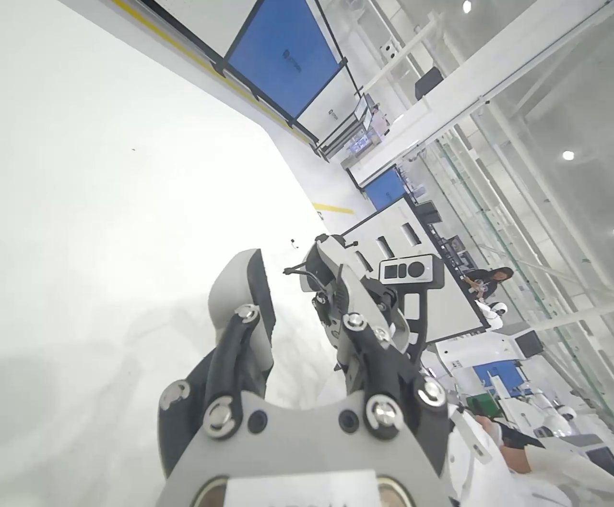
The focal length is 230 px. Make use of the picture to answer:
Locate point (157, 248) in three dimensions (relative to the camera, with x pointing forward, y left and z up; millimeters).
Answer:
(211, 146, 18)

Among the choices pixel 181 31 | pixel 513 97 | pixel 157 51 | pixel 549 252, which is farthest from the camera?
pixel 549 252

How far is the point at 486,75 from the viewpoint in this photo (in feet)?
8.404

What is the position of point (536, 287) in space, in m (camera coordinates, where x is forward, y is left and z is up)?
(4.158, -4.533, -0.394)

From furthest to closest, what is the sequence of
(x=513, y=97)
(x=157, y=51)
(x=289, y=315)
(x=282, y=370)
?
(x=513, y=97) > (x=157, y=51) > (x=289, y=315) > (x=282, y=370)

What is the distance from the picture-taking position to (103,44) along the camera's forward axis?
0.277 metres

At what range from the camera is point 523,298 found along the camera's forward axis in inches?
166.83

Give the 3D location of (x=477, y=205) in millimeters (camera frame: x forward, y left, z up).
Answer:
(4469, -3581, 1285)

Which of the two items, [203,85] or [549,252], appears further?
[549,252]

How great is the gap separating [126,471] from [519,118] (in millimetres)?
5609

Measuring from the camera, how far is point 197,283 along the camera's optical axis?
0.226 metres

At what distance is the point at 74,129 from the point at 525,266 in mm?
6143

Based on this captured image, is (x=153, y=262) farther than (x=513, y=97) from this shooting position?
No

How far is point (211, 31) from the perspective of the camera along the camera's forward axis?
1618 millimetres

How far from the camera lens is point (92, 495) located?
112mm

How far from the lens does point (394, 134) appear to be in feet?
11.048

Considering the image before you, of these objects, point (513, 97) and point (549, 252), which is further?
point (549, 252)

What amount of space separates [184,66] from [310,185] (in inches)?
52.75

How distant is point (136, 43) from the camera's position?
1203 mm

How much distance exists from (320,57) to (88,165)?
2871 mm

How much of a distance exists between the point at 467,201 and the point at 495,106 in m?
1.683

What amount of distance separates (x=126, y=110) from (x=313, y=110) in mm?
3130

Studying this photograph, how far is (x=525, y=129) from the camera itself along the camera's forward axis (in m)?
3.484
